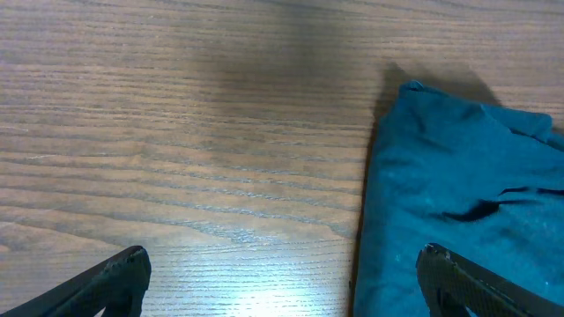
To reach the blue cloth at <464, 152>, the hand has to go right.
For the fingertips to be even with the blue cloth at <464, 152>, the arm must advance 10 centimetres.
